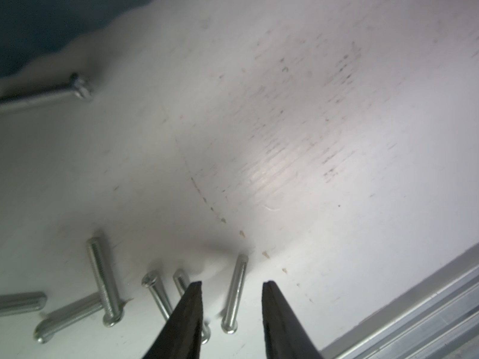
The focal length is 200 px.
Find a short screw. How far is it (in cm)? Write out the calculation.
Position in the image: (98, 261)
Endpoints: (96, 236), (114, 324)
Size in pixels = √((114 - 96)² + (324 - 236)²) = 90 px
Physical size ≈ 4.5 cm
Distance = focal length × physical size / size in pixels = 200 × 4.5 / 90 = 10.0 cm
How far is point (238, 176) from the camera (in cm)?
9.3
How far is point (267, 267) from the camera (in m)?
0.11
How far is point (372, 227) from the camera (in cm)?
11.3
